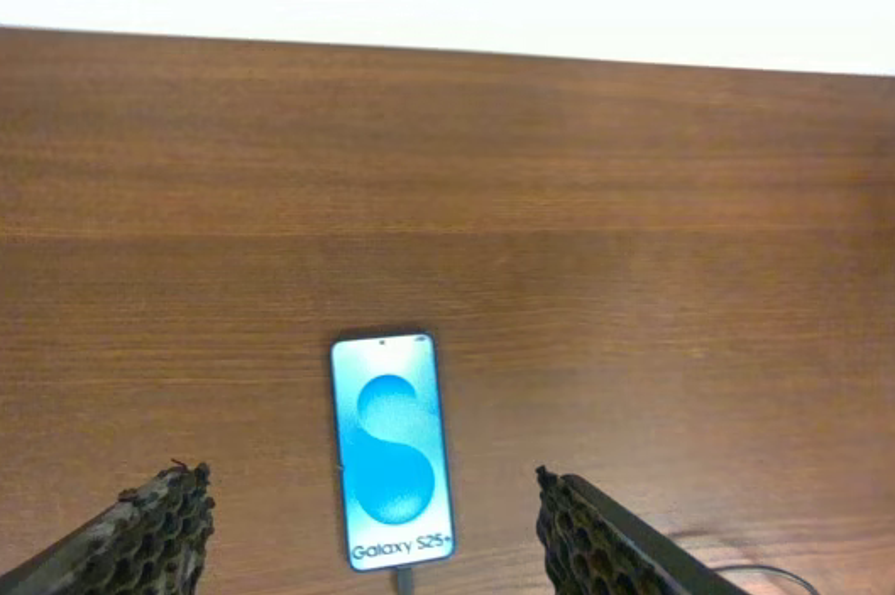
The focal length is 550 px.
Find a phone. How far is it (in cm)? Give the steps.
Location: (389, 421)
Opposite edges: (382, 337), (402, 563)
Size in the image = √((402 − 382)² + (563 − 337)²) = 227 px
Physical size ≈ 15.5 cm
Distance from the camera = focal length × physical size ÷ size in the image = 550 × 15.5 ÷ 227 = 37.6 cm
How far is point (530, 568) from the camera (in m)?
0.399
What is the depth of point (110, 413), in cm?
35.9
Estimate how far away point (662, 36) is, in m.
0.437
